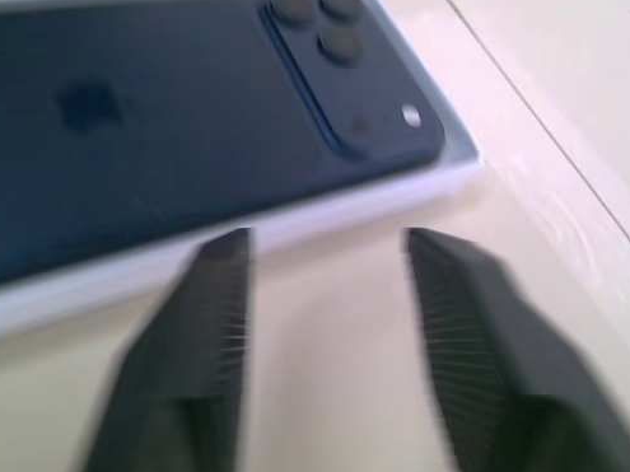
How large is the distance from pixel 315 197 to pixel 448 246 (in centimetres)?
5.0

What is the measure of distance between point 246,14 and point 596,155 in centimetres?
15.5

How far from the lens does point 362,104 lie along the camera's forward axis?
0.472 feet

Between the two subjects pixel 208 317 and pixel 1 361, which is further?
pixel 1 361

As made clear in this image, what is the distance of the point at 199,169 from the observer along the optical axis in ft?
0.379

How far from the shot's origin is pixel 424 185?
0.161 metres

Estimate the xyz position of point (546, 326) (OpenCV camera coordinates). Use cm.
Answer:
(3.1, 1.2, 7.0)

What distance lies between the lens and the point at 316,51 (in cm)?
14.5

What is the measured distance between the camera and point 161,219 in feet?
0.371

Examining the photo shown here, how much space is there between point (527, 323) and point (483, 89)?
165mm

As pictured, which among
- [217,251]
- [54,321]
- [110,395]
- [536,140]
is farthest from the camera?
[536,140]

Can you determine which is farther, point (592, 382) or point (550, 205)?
point (550, 205)

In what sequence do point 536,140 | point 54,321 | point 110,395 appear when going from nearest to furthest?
1. point 110,395
2. point 54,321
3. point 536,140

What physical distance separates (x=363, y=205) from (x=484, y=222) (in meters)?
0.053

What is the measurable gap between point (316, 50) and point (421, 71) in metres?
0.050

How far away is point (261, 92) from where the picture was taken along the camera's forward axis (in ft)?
0.435

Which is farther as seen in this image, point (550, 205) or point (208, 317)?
point (550, 205)

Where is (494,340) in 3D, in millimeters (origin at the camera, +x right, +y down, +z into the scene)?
(23, 13, 67)

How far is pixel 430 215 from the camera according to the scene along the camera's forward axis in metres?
0.167

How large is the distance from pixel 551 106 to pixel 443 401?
0.179m

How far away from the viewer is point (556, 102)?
0.726ft

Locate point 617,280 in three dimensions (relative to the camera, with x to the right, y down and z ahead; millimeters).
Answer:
(106, 16, 182)

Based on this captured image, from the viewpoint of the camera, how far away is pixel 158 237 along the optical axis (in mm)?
114
